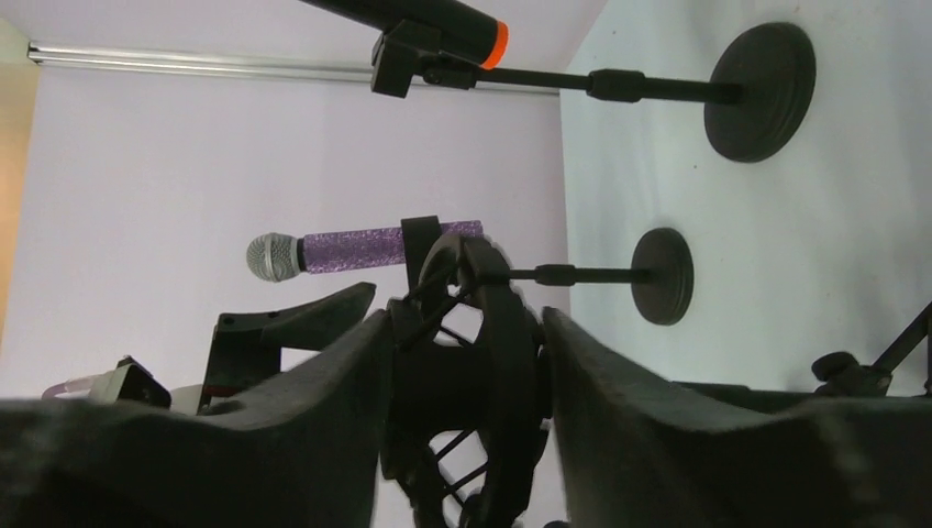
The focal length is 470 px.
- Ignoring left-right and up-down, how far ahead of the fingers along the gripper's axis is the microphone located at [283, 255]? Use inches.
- Approximately 8.5 in.
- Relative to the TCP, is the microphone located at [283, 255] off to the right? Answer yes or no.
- No.
